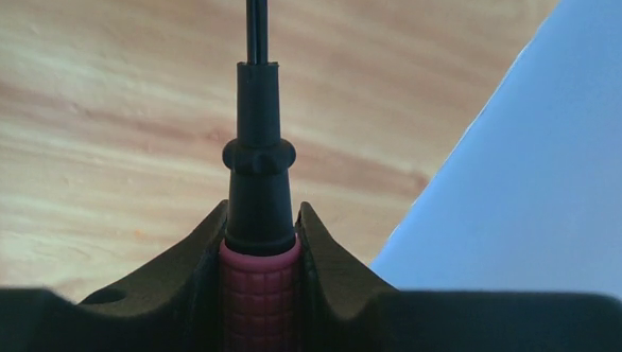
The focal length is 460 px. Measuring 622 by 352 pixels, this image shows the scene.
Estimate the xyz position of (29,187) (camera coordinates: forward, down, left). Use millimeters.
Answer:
(185, 5, 118)

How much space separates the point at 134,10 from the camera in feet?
0.519

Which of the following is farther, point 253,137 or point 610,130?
point 610,130

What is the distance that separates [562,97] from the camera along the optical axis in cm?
29.6

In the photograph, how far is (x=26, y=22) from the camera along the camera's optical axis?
14.6cm

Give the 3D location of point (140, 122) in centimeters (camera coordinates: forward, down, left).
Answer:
(18.7, -2.3, 7.2)

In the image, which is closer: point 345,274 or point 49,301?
point 49,301

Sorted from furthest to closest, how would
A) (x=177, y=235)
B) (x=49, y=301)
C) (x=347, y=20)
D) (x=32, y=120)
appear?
1. (x=177, y=235)
2. (x=347, y=20)
3. (x=32, y=120)
4. (x=49, y=301)

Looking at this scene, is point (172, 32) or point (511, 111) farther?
point (511, 111)

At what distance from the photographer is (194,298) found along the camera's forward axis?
0.072 m

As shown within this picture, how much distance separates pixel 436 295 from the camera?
0.035 metres

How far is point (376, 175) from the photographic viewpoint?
0.271m

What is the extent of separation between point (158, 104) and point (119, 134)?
0.069 ft

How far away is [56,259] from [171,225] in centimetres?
5.6

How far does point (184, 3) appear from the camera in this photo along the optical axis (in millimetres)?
164

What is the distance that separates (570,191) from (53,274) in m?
0.294

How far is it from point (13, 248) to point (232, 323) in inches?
6.11

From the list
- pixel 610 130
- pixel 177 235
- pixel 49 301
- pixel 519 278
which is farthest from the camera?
pixel 519 278

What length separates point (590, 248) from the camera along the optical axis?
10.82 inches

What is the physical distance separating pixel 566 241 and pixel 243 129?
0.255 meters

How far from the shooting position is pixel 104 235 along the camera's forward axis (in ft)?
0.713

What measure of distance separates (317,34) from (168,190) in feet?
0.331

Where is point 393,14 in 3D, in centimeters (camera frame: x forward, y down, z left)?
(20.5, -7.3, -3.7)
